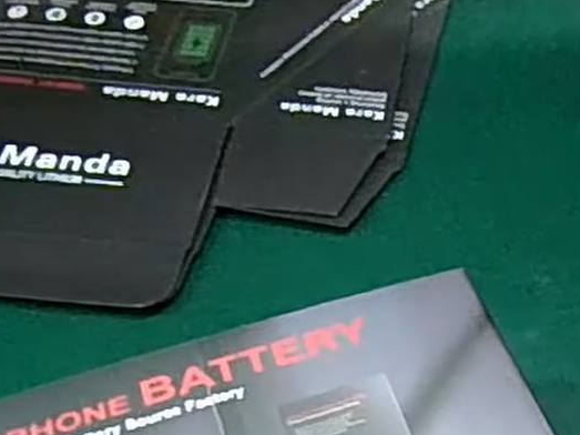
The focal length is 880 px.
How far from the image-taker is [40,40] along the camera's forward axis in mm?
426

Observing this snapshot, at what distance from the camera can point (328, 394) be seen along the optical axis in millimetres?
211

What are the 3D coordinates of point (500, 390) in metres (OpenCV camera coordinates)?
(0.052, 0.042, 0.210)

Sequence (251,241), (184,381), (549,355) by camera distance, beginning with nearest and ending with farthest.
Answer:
(184,381)
(549,355)
(251,241)

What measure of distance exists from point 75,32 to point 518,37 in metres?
0.202

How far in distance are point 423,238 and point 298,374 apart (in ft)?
0.443

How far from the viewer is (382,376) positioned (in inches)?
8.37

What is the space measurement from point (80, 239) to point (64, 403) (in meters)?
0.137

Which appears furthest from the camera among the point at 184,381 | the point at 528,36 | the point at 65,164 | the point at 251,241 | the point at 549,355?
the point at 528,36

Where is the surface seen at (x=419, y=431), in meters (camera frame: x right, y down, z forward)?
(0.031, 0.050, 0.202)

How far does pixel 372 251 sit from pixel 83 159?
4.91 inches

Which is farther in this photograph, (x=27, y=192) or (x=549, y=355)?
(x=27, y=192)

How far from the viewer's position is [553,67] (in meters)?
0.399

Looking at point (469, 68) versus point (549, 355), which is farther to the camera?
point (469, 68)

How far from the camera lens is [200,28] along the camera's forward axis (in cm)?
42.3

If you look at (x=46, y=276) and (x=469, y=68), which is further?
(x=469, y=68)

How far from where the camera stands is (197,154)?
0.368 m

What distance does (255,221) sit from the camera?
34.3 cm

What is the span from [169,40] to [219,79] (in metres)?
0.037

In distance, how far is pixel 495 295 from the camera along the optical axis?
0.313 metres

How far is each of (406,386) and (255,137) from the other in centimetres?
18.4

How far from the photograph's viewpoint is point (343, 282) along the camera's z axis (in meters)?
0.321

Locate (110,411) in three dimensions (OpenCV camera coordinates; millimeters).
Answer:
(-43, 47, 214)
